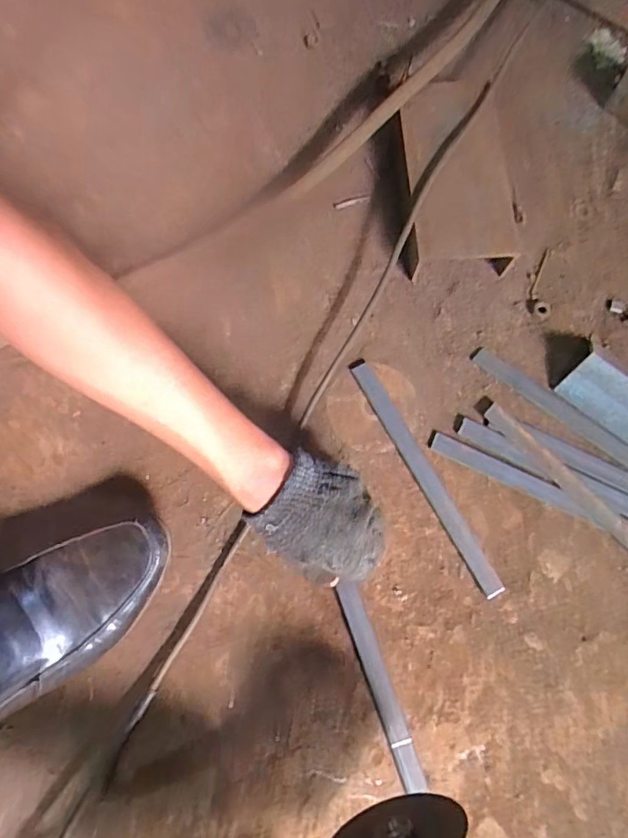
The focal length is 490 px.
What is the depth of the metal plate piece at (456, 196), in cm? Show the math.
Edges: (448, 81), (463, 260)
Actual span ≈ 19.2 cm
Span in pixels = sqrt((463 - 448)^2 + (260 - 81)^2) = 180 px
Depth = focal length * actual span / span in pixels = 490 * 19.2 / 180 = 52.3 cm
